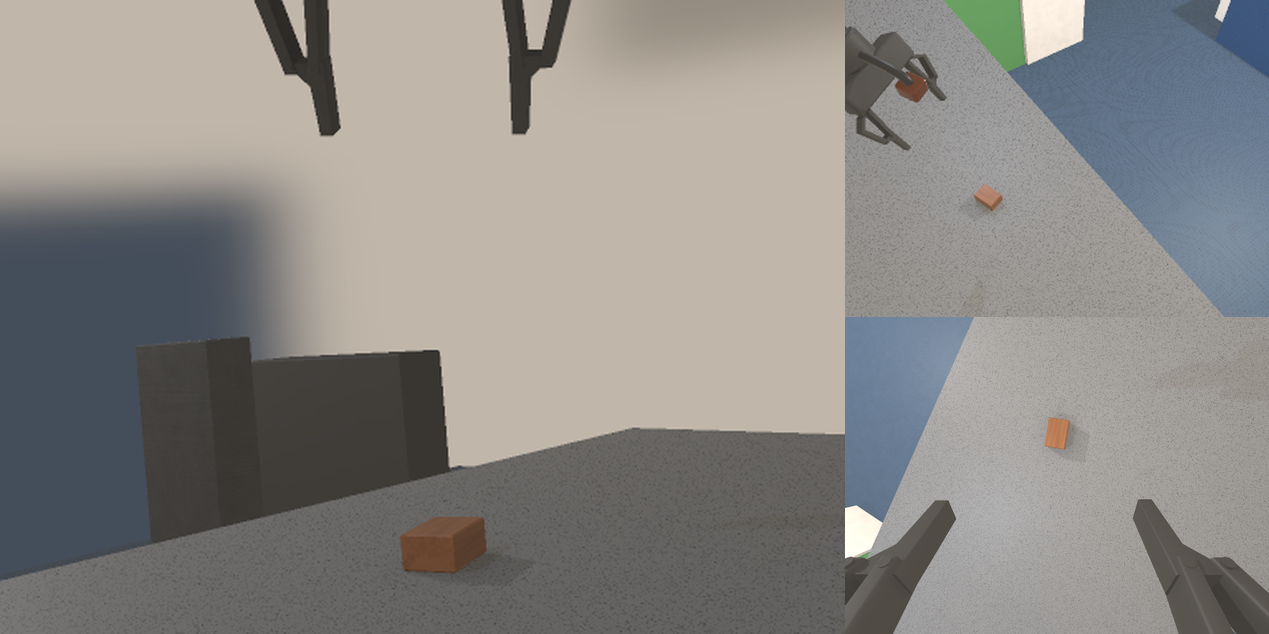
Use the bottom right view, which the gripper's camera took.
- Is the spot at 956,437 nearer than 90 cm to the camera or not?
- Yes.
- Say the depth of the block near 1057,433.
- Roughly 35.4 cm.
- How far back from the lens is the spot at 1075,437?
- Roughly 37.5 cm.
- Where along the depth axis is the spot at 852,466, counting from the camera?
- Roughly 155.7 cm.
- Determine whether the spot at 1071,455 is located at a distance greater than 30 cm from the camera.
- Yes.
